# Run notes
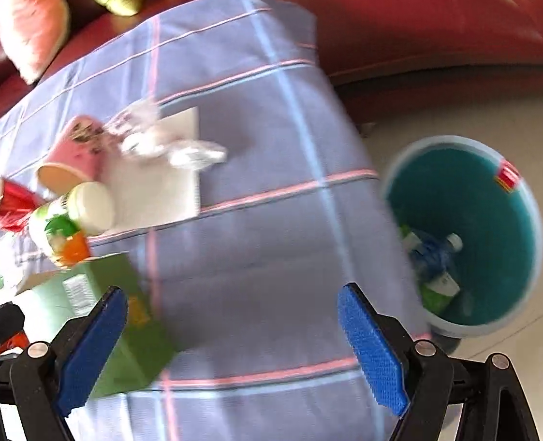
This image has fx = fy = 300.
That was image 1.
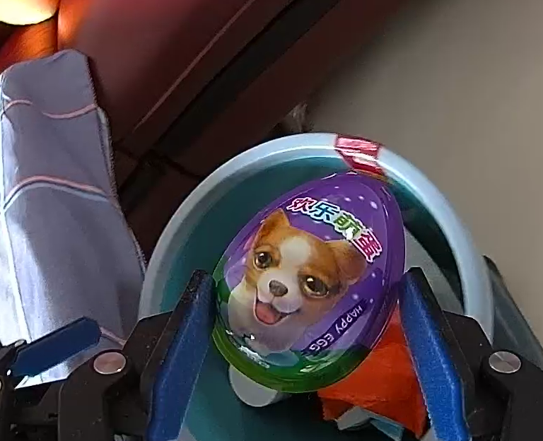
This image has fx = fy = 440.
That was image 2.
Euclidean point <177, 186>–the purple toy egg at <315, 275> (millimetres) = 599
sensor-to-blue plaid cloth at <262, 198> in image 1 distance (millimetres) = 258
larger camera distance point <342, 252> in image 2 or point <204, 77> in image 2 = point <204, 77> in image 2
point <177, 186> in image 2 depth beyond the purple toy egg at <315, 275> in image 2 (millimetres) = 573
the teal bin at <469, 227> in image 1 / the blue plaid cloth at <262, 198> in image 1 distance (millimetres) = 362
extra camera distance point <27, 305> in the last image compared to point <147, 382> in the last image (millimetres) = 214
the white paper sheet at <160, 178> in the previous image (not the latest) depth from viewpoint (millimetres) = 286
